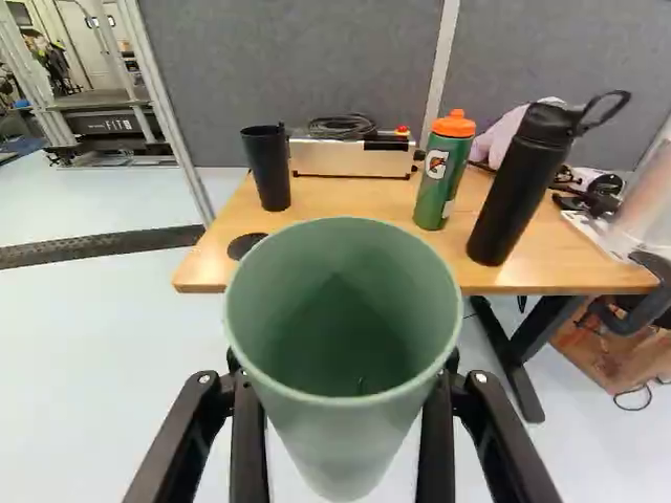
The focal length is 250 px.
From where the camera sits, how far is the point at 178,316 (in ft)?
3.896

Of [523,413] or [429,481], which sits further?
[523,413]

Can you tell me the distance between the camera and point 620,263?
1.492 ft

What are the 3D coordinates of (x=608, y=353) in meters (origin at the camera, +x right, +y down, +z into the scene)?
(0.984, 0.345, 0.902)

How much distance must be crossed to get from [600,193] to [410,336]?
2.438 ft

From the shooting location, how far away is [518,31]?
2.223ft

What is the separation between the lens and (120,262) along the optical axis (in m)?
1.477

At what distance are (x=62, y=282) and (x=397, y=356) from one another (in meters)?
2.003

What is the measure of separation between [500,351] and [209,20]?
1.441 m

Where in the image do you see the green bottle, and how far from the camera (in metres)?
(440, 178), 0.461 metres

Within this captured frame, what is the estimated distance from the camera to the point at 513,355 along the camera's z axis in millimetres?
921

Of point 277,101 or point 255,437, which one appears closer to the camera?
point 255,437

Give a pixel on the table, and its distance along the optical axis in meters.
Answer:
(356,200), 0.636 meters

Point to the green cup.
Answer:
[341,434]

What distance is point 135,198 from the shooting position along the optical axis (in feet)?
6.804

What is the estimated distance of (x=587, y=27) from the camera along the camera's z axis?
661mm

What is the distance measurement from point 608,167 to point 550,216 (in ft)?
2.241

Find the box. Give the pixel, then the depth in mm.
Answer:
(351, 157), 703 mm

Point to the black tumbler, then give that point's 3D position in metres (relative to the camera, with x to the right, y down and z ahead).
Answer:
(271, 171), at (-0.155, -0.190, 0.523)

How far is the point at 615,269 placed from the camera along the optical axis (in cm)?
44.3

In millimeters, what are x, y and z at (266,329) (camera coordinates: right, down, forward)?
(-37, 32, 118)
